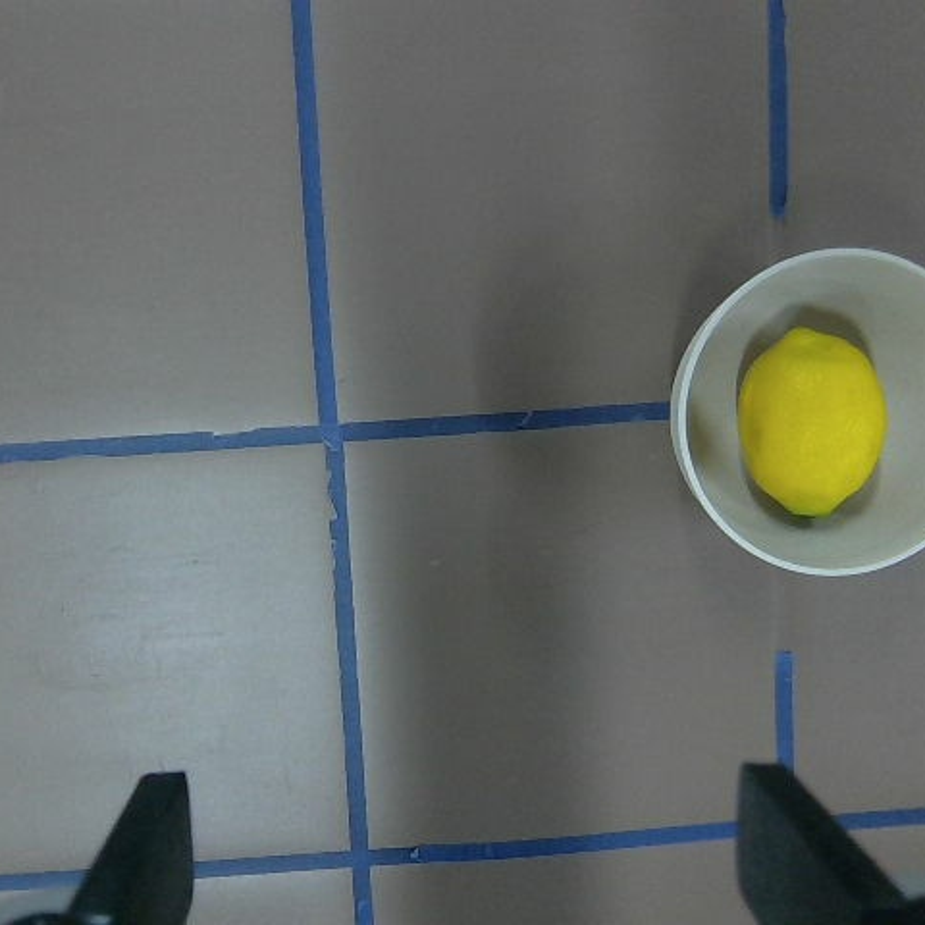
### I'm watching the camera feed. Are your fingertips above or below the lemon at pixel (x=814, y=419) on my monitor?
Below

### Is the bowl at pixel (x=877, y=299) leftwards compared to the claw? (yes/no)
No

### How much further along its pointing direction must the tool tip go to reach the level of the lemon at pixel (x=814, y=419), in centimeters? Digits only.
27.5

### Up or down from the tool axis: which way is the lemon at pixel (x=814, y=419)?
up

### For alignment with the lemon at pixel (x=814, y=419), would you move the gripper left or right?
right

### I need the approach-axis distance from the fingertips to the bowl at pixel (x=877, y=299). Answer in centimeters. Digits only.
29.1

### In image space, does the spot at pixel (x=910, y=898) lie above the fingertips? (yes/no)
No

